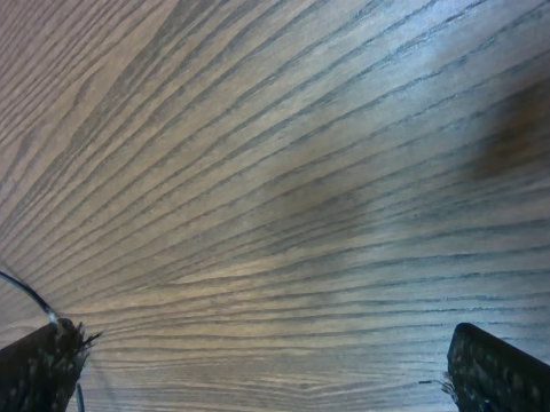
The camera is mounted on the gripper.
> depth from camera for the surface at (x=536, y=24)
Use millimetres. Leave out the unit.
107
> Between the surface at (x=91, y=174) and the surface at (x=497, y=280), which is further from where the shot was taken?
surface at (x=91, y=174)
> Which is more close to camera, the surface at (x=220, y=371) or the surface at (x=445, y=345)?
surface at (x=445, y=345)
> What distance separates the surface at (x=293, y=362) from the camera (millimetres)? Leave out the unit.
193
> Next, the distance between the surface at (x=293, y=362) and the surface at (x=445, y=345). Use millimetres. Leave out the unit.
77
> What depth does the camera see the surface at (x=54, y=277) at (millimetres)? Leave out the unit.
277
